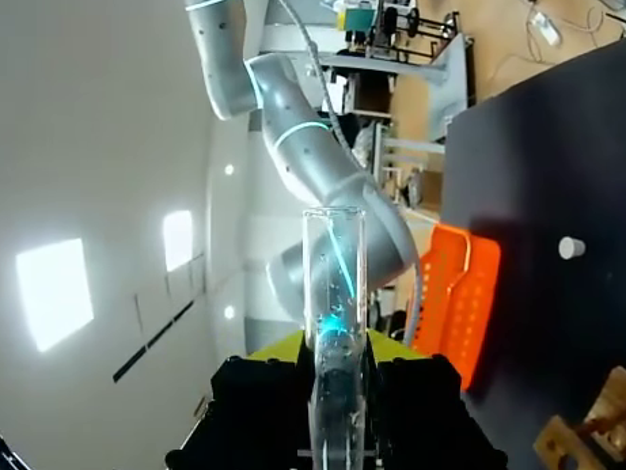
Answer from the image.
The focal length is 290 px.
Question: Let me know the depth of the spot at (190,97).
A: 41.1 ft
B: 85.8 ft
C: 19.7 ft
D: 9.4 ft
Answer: D: 9.4 ft

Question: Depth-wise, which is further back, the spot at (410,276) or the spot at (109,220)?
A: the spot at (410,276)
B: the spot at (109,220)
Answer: A: the spot at (410,276)

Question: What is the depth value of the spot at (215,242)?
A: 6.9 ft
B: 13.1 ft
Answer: B: 13.1 ft

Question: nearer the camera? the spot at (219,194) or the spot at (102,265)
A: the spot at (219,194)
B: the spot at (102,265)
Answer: B: the spot at (102,265)

